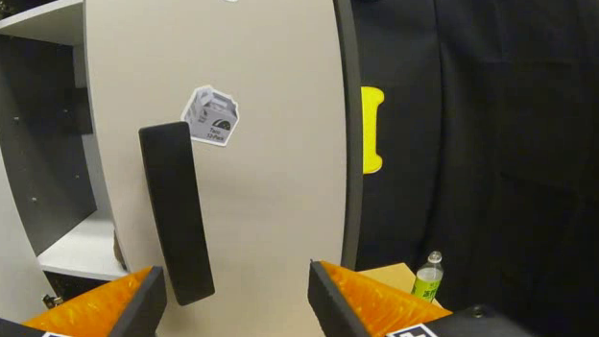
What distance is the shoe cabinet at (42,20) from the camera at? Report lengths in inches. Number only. 10.8
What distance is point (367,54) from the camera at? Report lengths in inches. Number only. 37.7
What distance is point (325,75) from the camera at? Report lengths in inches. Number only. 12.4
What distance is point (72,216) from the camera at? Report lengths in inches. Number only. 20.1
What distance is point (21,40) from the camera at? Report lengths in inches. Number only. 12.3
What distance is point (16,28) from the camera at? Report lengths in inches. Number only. 10.3
